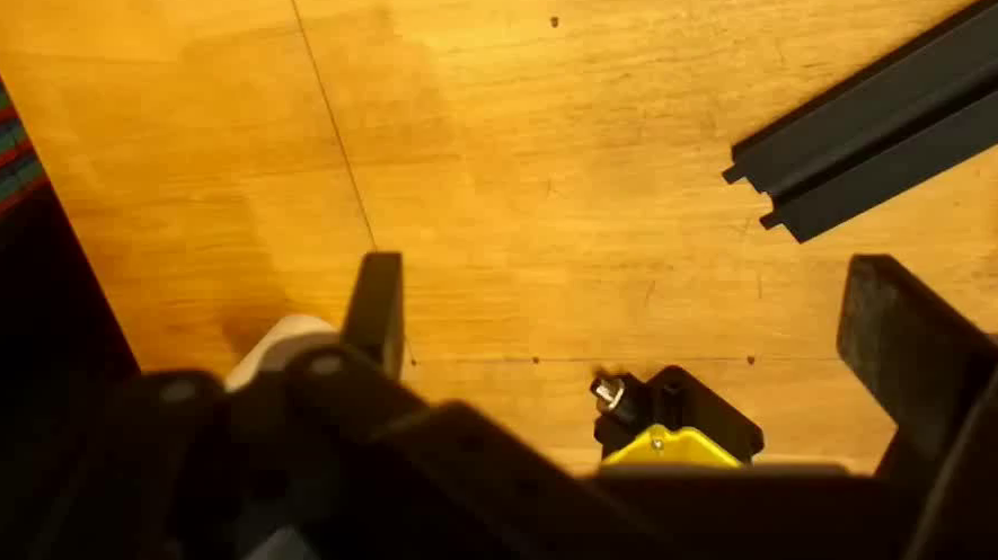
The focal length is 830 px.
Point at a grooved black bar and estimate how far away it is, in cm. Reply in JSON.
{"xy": [994, 71], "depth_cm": 39.2}
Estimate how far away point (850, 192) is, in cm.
43.5
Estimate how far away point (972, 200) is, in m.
0.43
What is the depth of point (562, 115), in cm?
46.4
